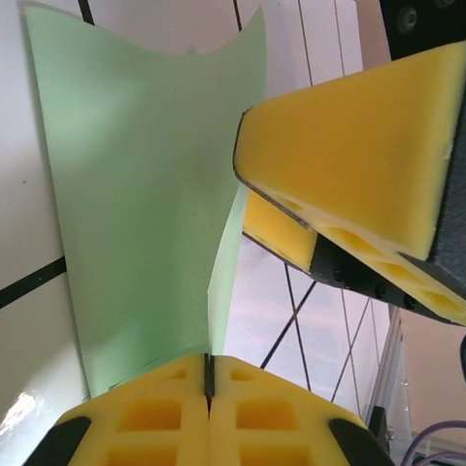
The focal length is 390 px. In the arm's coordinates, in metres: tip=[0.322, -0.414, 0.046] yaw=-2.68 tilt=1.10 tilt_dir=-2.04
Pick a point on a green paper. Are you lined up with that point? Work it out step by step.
Green paper: pixel (142, 121)
Going straight down, the gripper lands at: (107, 357)
Gap right in the image ~ 0.011 m
Gap up in the image ~ 0.075 m
Image right, in the arm's axes = (cos(yaw), sin(yaw)) = (cos(-2.68), sin(-2.68)) = (-0.895, -0.445)
Image up, in the arm's axes = (-sin(yaw), cos(yaw)) = (0.445, -0.895)
Move = gap right * image right + gap up * image up = 0.011 * (-0.895, -0.445) + 0.075 * (0.445, -0.895) = (0.024, -0.072) m
Goal = tip + move = (0.322, -0.414) + (0.024, -0.072) = (0.346, -0.486) m
Distance to move = sqrt(0.024**2 + (-0.072)**2) = 0.076 m
Lined up (within 0.02 m)? 0.076 >= 0.02, so no
